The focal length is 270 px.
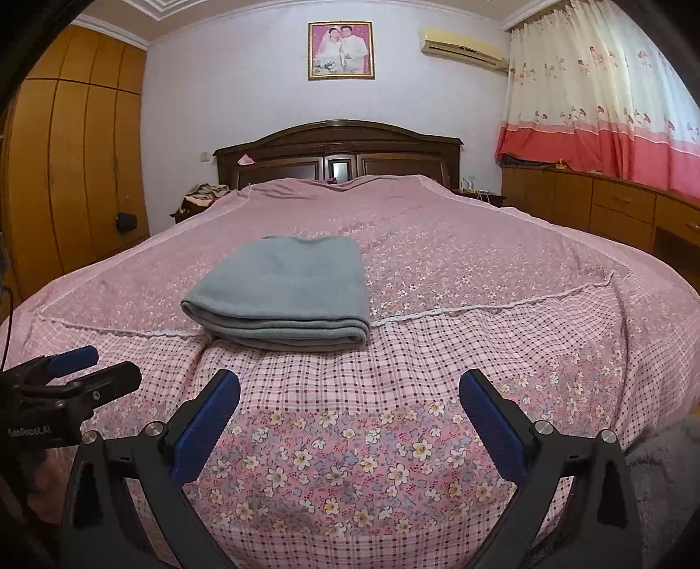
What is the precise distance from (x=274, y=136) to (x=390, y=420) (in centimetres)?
264.6

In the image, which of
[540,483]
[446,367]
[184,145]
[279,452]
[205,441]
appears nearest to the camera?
[540,483]

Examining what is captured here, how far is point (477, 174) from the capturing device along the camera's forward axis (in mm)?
2498

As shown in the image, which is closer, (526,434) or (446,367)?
(526,434)

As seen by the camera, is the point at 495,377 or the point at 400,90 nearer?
the point at 495,377

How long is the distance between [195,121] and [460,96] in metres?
2.839

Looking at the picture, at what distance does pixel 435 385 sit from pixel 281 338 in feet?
0.394

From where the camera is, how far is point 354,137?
2.244m

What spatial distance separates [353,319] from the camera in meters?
0.205

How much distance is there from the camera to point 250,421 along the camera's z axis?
0.484 feet

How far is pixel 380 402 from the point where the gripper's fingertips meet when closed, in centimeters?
5.0

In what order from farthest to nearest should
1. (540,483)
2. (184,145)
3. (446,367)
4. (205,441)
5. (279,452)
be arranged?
(184,145), (446,367), (279,452), (205,441), (540,483)

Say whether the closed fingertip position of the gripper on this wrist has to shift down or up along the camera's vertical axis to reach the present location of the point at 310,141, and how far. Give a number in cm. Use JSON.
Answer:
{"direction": "up", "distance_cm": 148.6}

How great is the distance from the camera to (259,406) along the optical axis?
0.511 feet

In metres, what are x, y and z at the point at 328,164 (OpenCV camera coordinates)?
(-0.189, -1.225, 2.291)

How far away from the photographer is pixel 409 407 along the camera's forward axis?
0.158 meters

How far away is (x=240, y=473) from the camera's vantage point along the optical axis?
0.117 meters

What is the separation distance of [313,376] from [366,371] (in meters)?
0.038

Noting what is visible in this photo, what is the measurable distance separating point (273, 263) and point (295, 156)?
2364 mm

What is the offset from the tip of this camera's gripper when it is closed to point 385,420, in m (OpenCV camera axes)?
(0.021, 0.040, 0.021)

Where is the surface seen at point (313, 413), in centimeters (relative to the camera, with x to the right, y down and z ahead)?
(-2.2, 7.4, 15.6)

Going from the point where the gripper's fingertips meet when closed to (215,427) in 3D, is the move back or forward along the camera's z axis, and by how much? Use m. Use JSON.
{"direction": "back", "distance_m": 0.050}

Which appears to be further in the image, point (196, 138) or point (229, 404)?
point (196, 138)

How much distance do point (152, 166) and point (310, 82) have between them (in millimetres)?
1839

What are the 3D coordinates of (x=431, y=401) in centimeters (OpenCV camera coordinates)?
(5.4, 6.9, 16.1)

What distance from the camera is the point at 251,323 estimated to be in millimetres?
203

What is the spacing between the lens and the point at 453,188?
8.185 feet
